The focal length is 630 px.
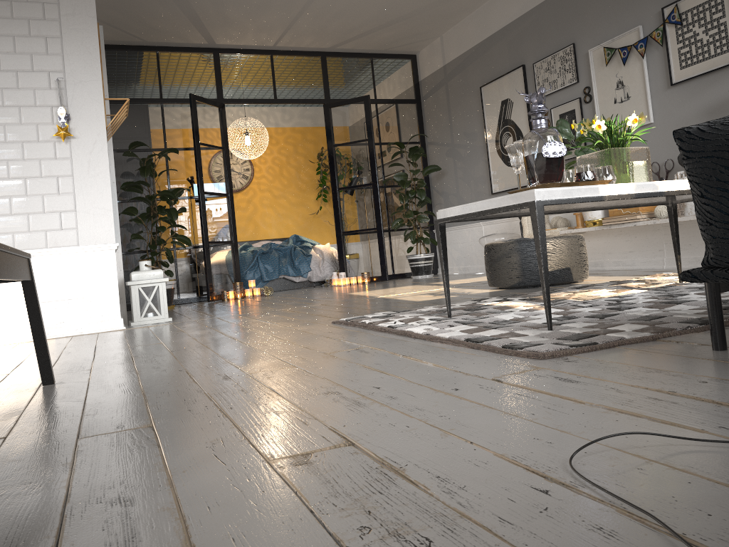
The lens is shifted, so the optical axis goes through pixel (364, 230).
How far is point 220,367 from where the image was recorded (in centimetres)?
218

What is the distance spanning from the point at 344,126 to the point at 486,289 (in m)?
3.87

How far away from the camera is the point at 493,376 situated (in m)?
1.60

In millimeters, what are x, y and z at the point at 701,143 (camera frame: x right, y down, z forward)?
(819, -211, 1530)

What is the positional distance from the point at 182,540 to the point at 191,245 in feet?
22.1

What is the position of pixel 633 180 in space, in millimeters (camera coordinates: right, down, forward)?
(1141, -212, 2675)

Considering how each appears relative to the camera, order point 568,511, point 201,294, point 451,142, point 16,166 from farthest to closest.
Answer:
point 451,142 > point 201,294 > point 16,166 > point 568,511

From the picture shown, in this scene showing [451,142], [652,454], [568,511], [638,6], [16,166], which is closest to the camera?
[568,511]

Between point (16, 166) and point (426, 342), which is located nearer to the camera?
point (426, 342)

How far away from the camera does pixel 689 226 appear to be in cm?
478

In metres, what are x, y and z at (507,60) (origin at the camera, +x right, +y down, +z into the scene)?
(1.53, -1.81, 6.70)

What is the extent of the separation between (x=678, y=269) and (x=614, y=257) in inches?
87.1

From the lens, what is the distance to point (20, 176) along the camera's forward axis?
416 centimetres

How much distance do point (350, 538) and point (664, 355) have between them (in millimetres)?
1195

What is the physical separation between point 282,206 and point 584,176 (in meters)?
8.40

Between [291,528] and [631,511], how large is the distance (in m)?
0.41

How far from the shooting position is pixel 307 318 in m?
3.74

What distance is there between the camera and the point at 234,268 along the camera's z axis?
24.2ft

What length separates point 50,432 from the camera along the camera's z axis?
145 cm

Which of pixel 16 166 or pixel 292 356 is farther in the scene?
pixel 16 166

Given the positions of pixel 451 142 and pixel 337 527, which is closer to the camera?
pixel 337 527

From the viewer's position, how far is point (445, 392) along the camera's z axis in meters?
1.47

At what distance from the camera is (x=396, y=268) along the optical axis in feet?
27.0
